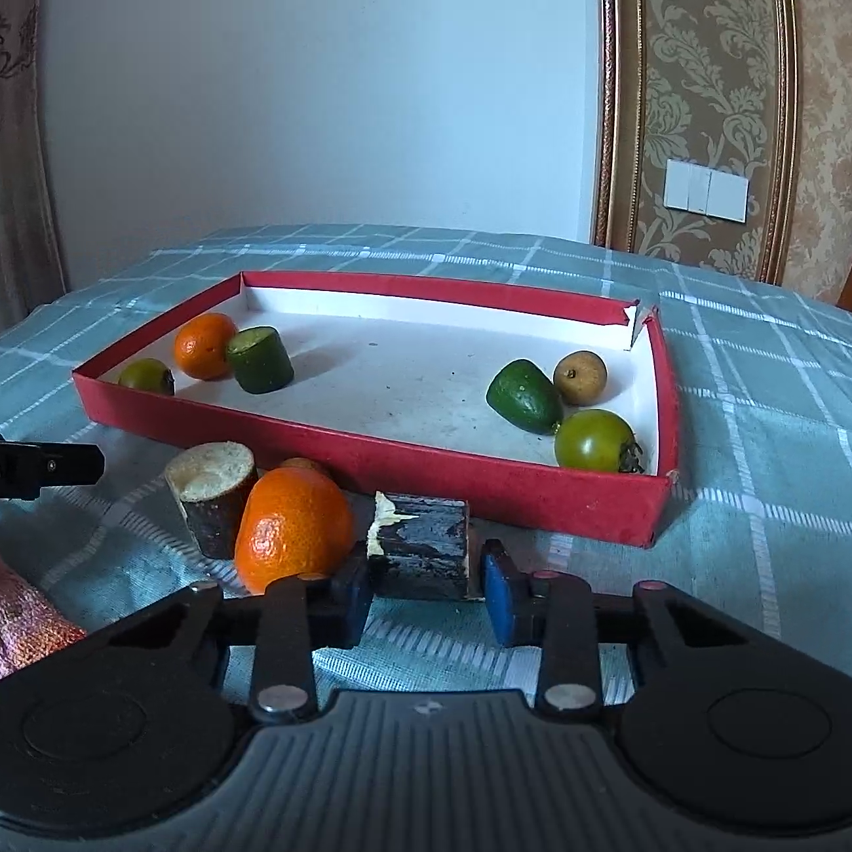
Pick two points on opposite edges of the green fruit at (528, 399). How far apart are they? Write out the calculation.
Actual span ≈ 2.8 cm
Edges: (508, 421), (548, 379)
Apparent span = √((548 − 508)² + (421 − 379)²) = 58 px
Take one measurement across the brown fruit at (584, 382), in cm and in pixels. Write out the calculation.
Actual span ≈ 2.8 cm
Edges: (567, 355), (596, 400)
Apparent span = √((596 − 567)² + (400 − 355)²) = 54 px
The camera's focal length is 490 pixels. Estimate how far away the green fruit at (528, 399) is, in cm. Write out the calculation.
Distance = focal length × actual span / apparent span = 490 × 2.8 / 58 = 23.7 cm
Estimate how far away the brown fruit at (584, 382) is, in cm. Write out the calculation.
Distance = focal length × actual span / apparent span = 490 × 2.8 / 54 = 25.4 cm
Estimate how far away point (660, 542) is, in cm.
17.7
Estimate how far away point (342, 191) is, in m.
0.855
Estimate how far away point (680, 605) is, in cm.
7.8
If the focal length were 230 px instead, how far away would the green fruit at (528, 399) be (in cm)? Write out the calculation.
Distance = focal length × actual span / apparent span = 230 × 2.8 / 58 = 11.1 cm
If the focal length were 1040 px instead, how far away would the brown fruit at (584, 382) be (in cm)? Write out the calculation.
Distance = focal length × actual span / apparent span = 1040 × 2.8 / 54 = 53.9 cm
